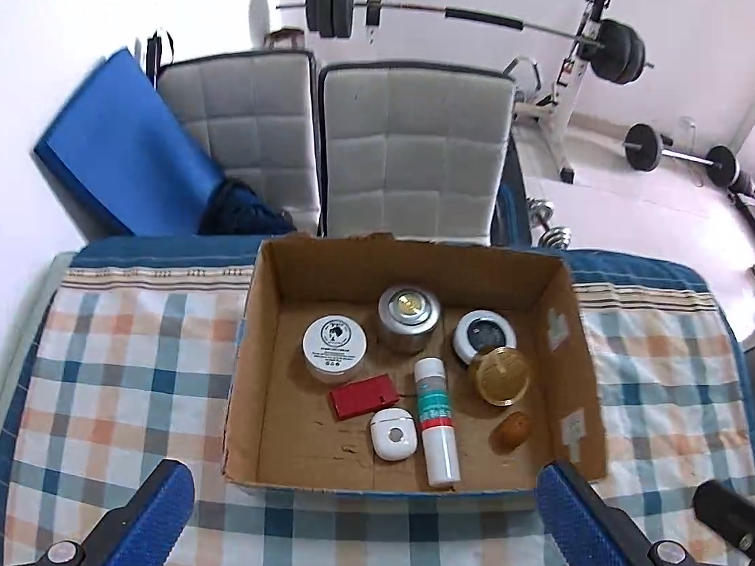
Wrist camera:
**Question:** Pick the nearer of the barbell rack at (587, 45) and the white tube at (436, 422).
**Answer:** white tube

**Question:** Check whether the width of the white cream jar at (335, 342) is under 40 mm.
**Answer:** Nope.

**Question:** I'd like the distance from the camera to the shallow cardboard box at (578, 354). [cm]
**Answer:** 40

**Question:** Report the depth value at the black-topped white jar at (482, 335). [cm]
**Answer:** 47

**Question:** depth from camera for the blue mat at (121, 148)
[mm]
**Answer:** 653

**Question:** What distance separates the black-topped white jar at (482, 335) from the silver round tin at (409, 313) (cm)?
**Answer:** 9

